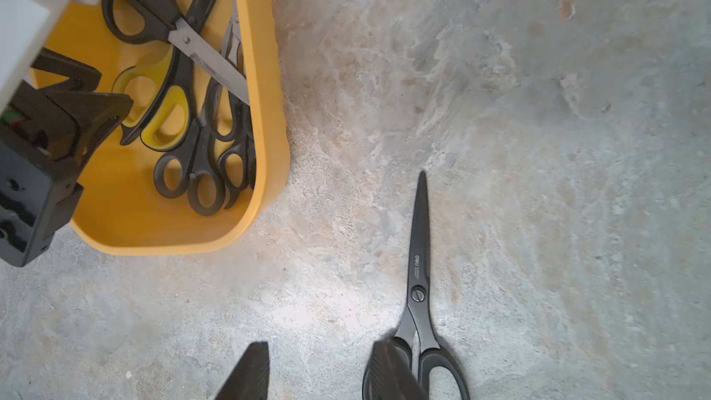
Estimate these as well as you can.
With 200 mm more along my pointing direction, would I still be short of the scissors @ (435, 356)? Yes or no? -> No.
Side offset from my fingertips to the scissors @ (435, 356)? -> Right: 77 mm.
